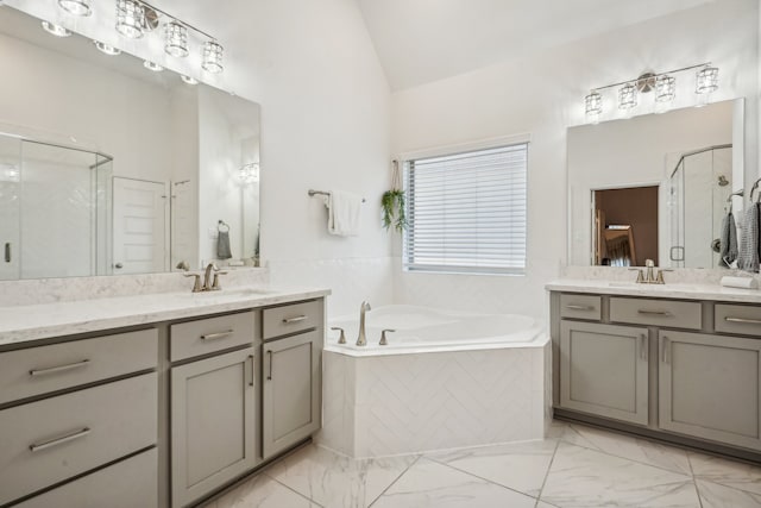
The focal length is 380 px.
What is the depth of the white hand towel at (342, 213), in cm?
296.1
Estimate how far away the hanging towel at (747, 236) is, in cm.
203.1
